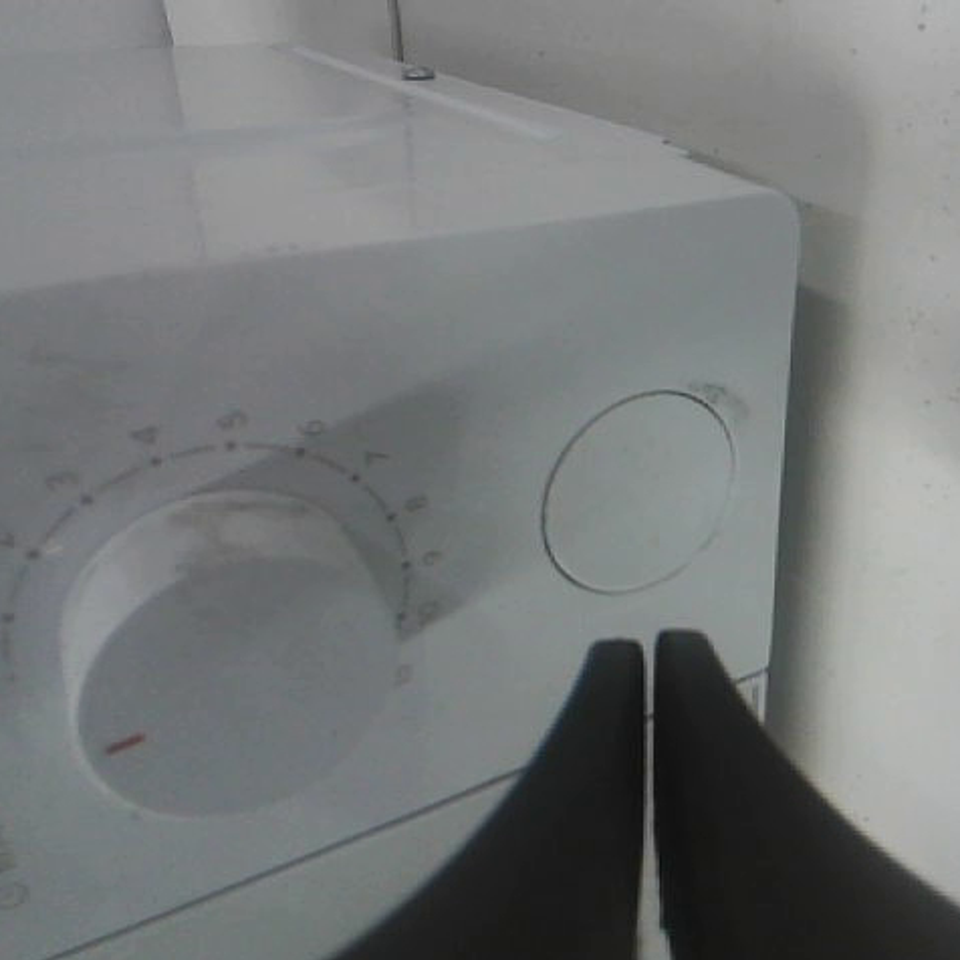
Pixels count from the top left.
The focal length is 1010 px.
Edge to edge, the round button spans 0.034 meters.
